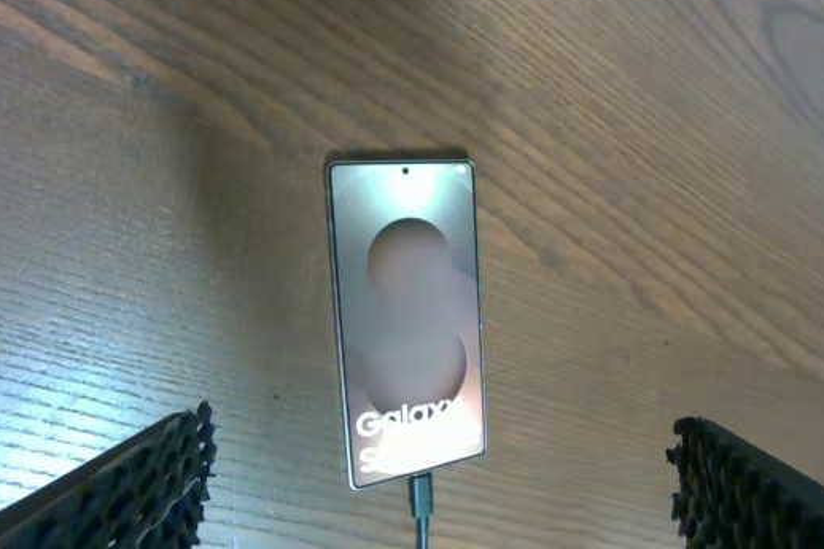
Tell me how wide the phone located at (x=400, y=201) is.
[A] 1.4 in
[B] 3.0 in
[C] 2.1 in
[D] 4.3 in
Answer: B
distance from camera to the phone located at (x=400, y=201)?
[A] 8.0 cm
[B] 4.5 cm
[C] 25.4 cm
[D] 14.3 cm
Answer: C
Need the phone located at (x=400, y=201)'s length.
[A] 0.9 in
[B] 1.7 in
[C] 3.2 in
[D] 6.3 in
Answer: D
